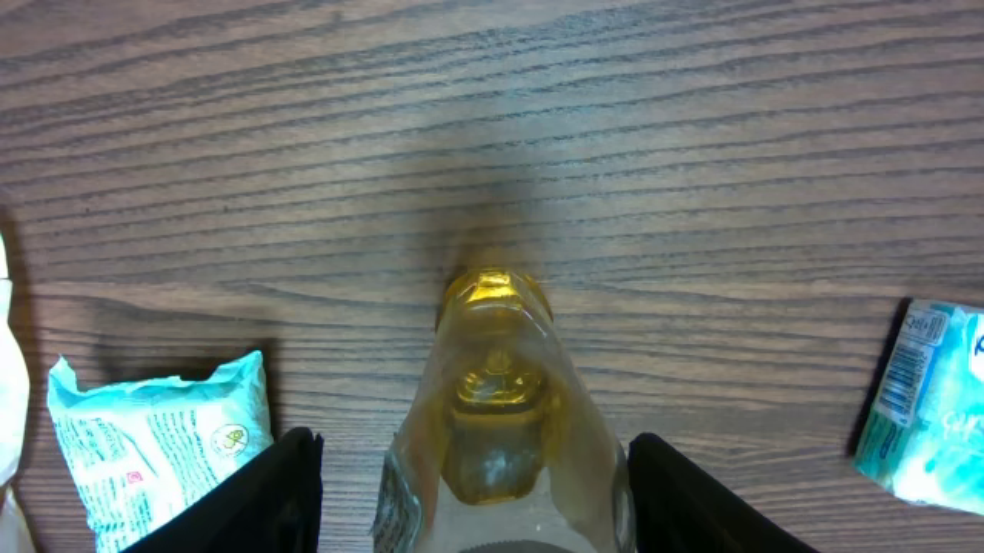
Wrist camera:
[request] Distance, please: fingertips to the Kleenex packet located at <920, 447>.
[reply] 187 mm
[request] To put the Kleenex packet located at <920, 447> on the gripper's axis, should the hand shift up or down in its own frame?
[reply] down
